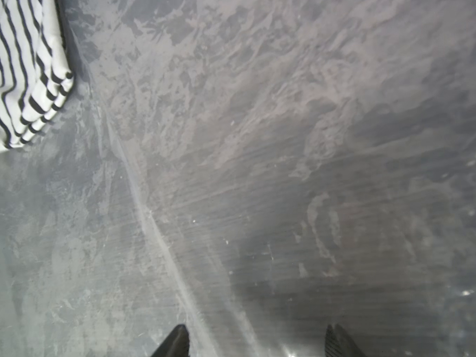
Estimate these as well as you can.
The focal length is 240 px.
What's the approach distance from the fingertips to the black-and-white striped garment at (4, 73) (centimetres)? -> around 18.2 cm
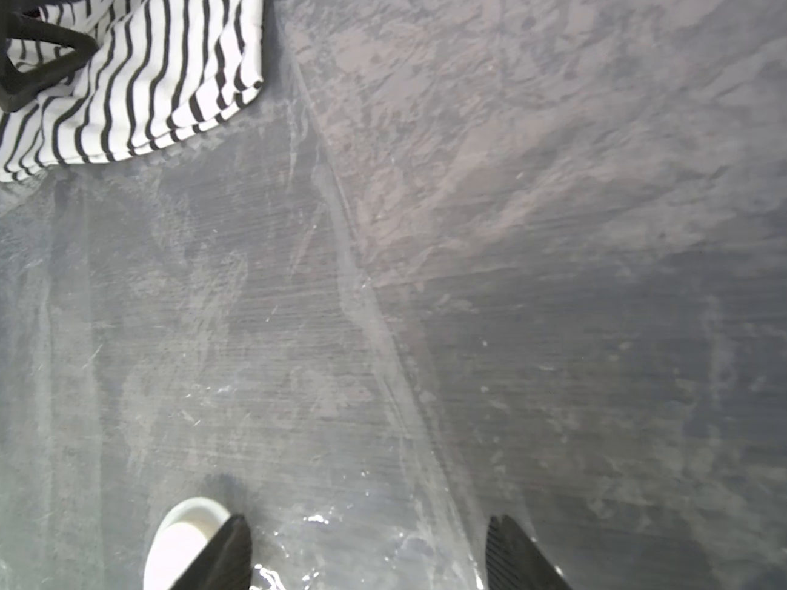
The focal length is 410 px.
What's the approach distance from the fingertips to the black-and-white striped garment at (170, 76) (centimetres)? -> around 21.6 cm
